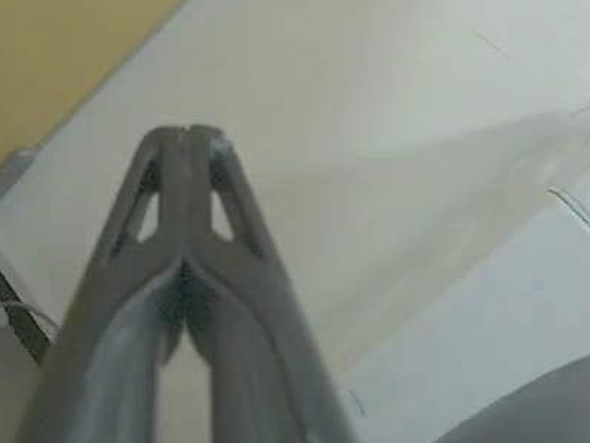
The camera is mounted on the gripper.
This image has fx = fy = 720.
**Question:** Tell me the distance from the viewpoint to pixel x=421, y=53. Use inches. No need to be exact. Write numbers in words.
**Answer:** forty inches

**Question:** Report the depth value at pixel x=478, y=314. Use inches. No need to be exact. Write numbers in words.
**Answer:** twenty-two inches

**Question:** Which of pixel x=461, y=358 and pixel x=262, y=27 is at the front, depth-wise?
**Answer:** pixel x=461, y=358

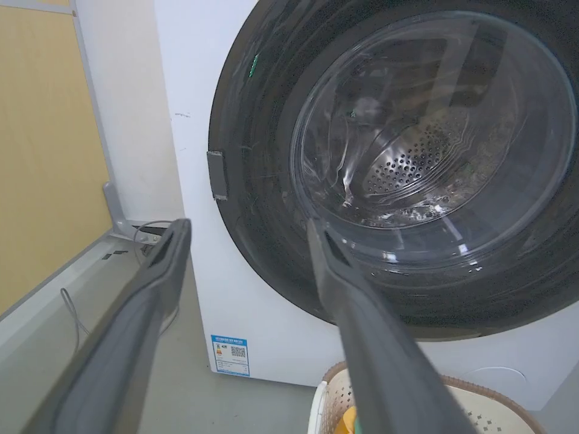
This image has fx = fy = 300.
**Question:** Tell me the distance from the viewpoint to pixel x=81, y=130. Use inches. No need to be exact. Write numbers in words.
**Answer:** thirty-three inches

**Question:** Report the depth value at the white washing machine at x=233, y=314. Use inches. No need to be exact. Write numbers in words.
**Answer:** twenty inches

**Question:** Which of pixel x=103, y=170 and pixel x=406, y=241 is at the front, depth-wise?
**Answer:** pixel x=406, y=241

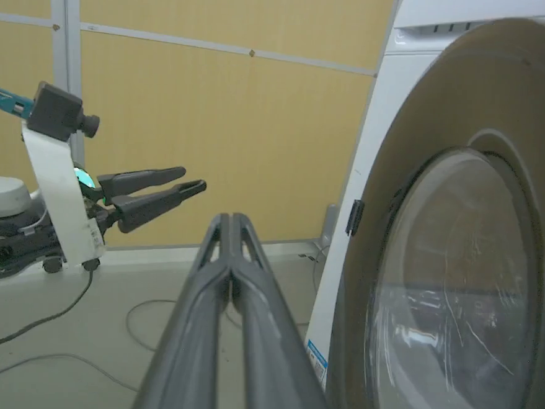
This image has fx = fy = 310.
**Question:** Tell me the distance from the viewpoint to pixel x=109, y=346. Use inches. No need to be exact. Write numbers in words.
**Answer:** twenty-eight inches

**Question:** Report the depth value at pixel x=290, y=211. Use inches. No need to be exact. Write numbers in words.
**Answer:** fifty-two inches

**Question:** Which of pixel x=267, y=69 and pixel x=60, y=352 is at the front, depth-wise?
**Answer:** pixel x=60, y=352

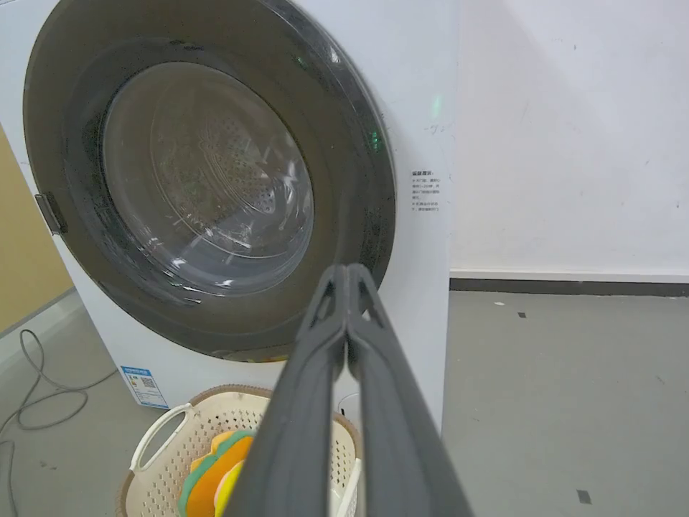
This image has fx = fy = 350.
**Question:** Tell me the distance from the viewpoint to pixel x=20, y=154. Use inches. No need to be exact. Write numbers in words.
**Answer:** nineteen inches

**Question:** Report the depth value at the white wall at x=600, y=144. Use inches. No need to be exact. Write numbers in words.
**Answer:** thirty inches

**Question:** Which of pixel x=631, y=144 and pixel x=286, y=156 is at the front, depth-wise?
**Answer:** pixel x=286, y=156

